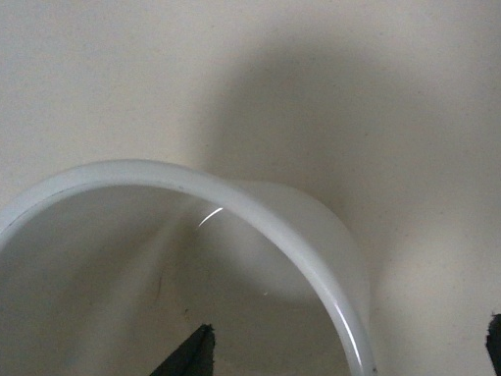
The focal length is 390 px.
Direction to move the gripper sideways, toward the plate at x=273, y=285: left.
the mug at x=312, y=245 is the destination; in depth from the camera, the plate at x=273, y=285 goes closer
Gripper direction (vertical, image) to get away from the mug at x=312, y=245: down.
